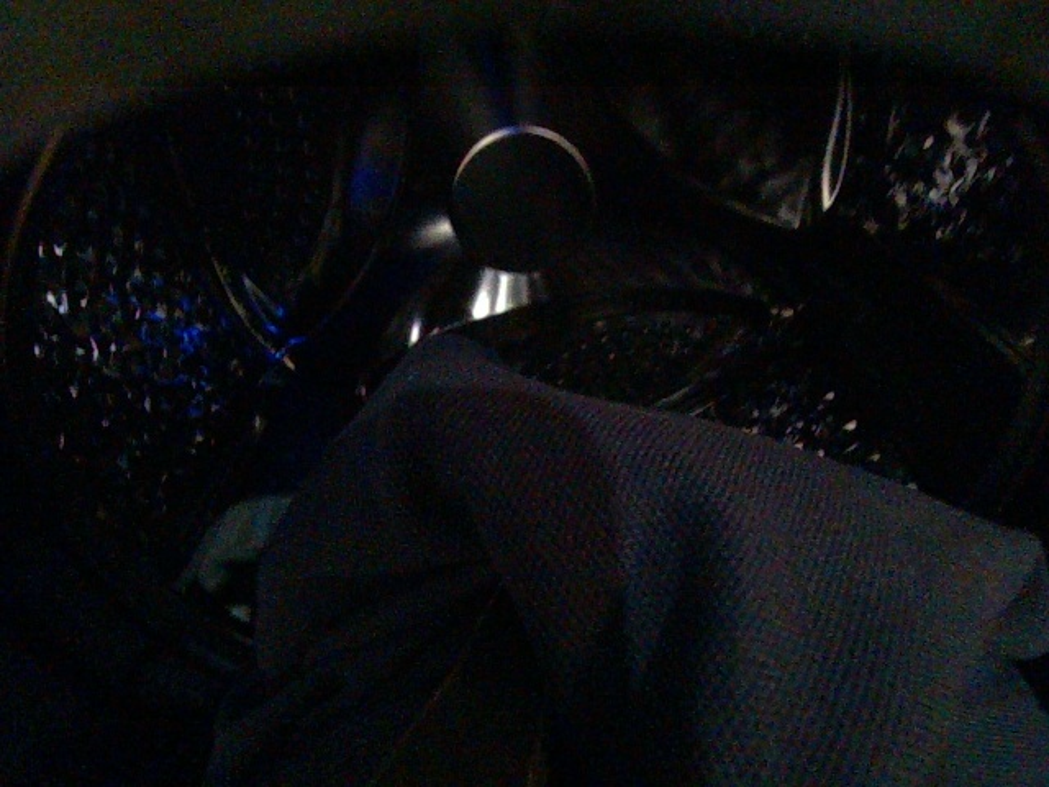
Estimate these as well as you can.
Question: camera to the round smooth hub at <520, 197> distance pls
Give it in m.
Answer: 0.488 meters

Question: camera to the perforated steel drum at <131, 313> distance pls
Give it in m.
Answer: 0.369 meters

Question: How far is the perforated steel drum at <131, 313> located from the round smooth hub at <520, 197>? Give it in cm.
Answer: 27.1 centimeters

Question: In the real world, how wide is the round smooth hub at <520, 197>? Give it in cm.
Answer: 10.9 centimeters

